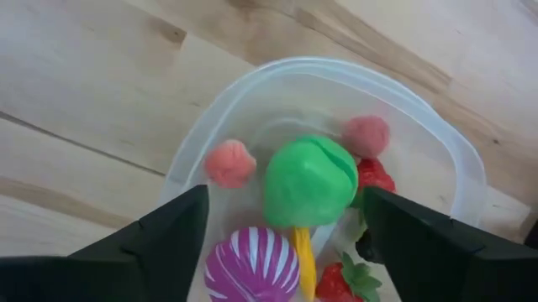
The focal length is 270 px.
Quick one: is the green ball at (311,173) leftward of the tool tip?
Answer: no
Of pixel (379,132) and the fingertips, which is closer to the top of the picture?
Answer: Pixel (379,132) is closer to the top edge than the fingertips.
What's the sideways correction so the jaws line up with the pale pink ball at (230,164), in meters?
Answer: 0.030 m left, approximately.
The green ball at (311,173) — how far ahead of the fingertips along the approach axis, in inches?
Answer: Estimated 1.2 in.
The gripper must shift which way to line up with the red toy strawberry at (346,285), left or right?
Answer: That's right.
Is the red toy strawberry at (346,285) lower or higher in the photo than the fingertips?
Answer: The red toy strawberry at (346,285) is lower in the photo.
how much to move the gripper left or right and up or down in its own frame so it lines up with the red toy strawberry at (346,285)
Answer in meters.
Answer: The gripper should go 0.044 m right and 0.097 m down.
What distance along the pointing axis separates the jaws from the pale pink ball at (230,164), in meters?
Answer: That'd be 0.037 m.
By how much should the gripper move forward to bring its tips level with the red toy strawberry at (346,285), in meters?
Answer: 0.048 m along the approach axis.
